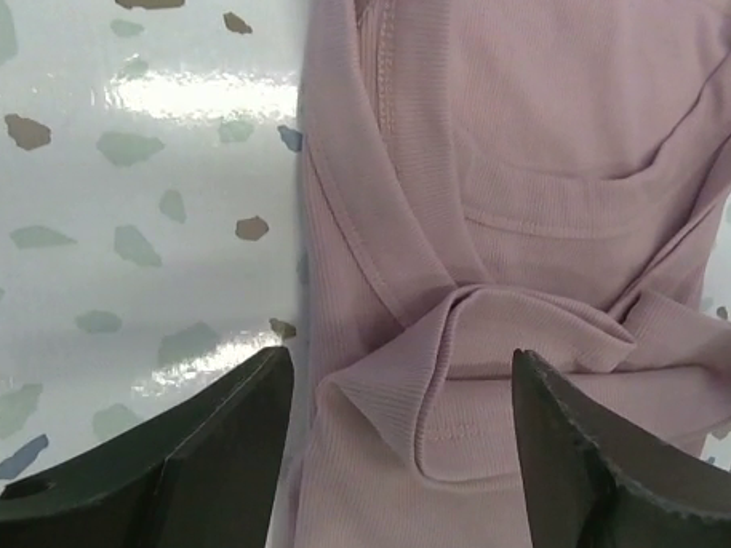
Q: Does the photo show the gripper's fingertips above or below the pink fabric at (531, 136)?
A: Below.
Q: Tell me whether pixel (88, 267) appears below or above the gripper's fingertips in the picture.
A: Above.
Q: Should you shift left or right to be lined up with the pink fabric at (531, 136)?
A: Right.
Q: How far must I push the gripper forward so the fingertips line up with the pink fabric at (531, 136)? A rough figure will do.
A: 0.12 metres.
